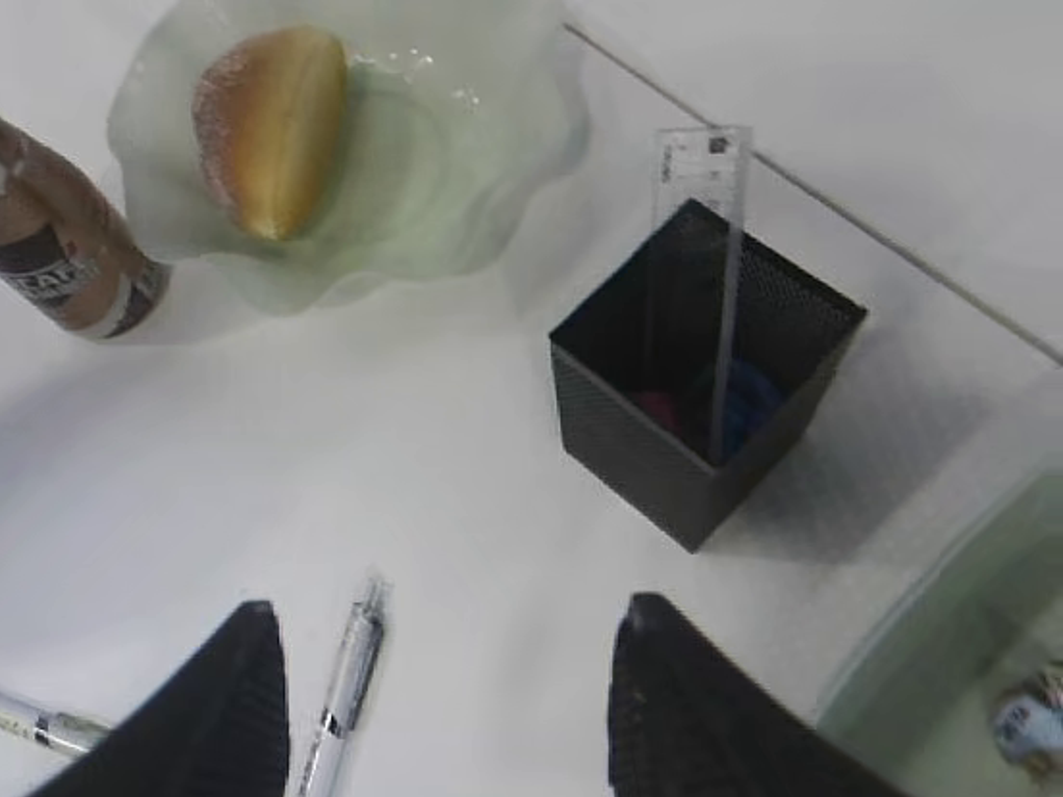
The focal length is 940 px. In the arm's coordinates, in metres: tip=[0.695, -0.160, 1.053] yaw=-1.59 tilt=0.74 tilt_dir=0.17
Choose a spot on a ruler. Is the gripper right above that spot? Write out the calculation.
Ruler: at (721, 270)
Going straight down, the gripper lands at: (548, 686)
Error right in the image ≈ 0.071 m
Error up in the image ≈ 0.138 m
Image right, in the arm's axes = (cos(yaw), sin(yaw)) = (cos(-1.59), sin(-1.59)) = (-0.019, -1.000)
Image up, in the arm's axes = (-sin(yaw), cos(yaw)) = (1.000, -0.019)
Move = error right × image right + error up × image up = 0.071 × (-0.019, -1.000) + 0.138 × (1.000, -0.019) = (0.137, -0.074) m
Target = tip + move = (0.695, -0.160) + (0.137, -0.074) = (0.832, -0.234) m
Length of the move = √(0.137² + (-0.074)²) = 0.156 m
Lined up (within 0.02 m)? 0.156 ≥ 0.02, so no
